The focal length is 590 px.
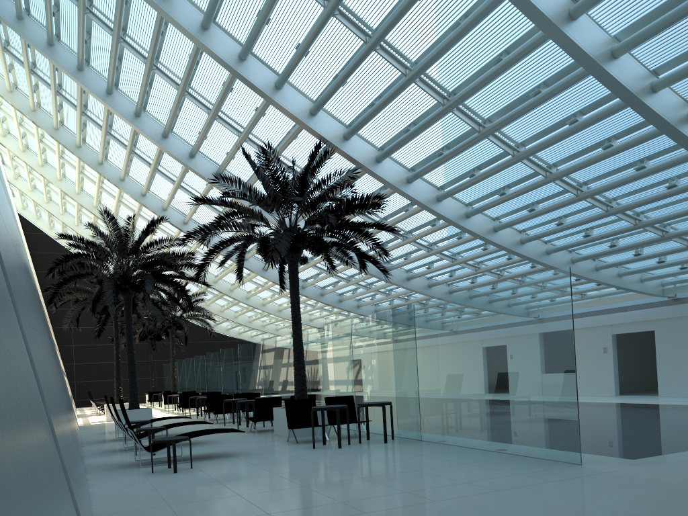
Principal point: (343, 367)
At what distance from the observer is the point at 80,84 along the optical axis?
17.3 m

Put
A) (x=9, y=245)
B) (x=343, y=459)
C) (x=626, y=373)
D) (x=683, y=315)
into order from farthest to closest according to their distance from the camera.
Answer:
(x=626, y=373), (x=683, y=315), (x=343, y=459), (x=9, y=245)

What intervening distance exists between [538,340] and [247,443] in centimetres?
672

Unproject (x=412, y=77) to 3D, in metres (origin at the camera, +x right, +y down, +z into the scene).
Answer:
(1.32, -5.55, 11.24)

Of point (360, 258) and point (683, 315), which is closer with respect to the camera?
point (360, 258)

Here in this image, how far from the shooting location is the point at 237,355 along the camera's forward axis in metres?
23.6

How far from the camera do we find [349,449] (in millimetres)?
10676

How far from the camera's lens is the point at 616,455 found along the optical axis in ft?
28.3

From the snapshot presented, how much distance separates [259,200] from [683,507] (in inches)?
367

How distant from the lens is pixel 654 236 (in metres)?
14.6

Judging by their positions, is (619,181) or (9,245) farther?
(619,181)

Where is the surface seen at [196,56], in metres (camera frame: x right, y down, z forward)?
(-3.46, -7.27, 13.73)

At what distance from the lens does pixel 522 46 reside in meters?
9.67

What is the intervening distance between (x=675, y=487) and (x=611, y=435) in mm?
5054

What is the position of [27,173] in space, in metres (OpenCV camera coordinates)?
(-16.21, -9.95, 30.05)

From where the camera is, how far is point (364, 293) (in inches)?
983

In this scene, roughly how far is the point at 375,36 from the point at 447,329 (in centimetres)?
553

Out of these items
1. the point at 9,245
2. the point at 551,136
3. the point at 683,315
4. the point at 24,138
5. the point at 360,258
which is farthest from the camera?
the point at 24,138

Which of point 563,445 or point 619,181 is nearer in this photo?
point 563,445

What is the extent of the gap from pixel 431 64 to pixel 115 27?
847 centimetres

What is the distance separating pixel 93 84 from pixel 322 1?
989 centimetres

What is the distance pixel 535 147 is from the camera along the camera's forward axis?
11.9m

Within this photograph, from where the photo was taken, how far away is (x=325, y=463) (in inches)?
360
